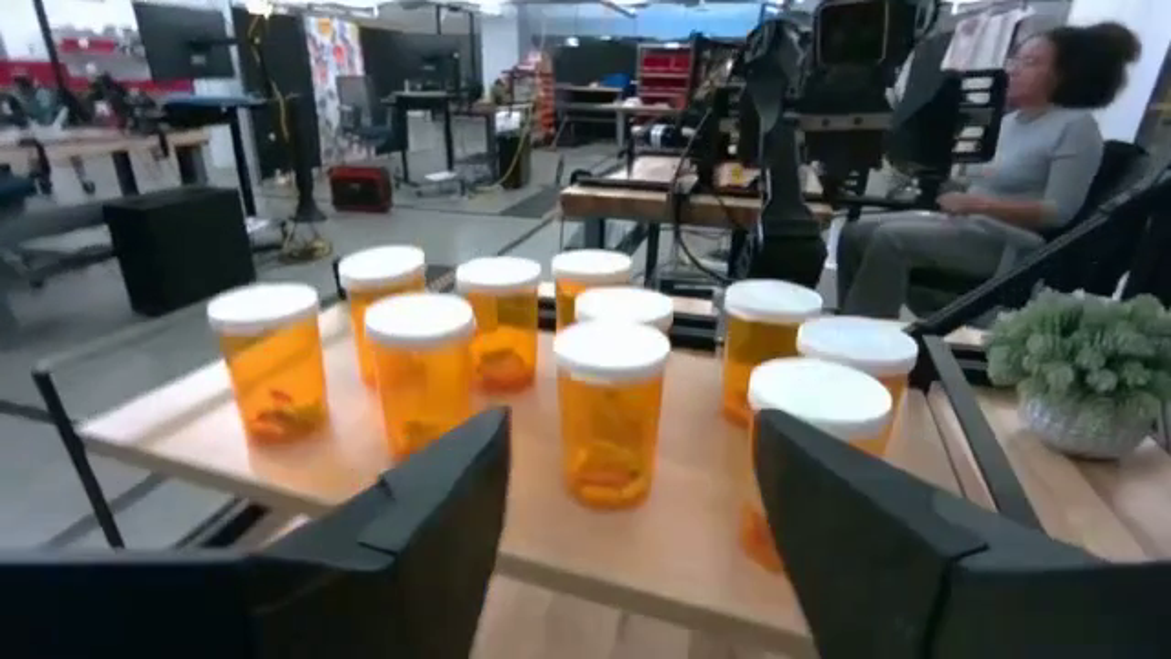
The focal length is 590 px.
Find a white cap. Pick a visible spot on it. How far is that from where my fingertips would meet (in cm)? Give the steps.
Where the fingertips would meet: at (644, 438), depth ≈ 11.0 cm
White cap: at (824, 392), depth ≈ 19.4 cm
Ahead = object depth - fingertip depth = 19.4 - 11.0 = 8.4 cm
Right of the fingertips ≈ 6.7 cm
Down from the fingertips ≈ 0.0 cm
Total distance = √(ahead² + right² + down²) = √(8.4² + 6.7² + 0.0²) = 10.7 cm
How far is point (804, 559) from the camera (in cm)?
8.7
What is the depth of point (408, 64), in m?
4.446
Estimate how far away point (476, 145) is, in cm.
523.2
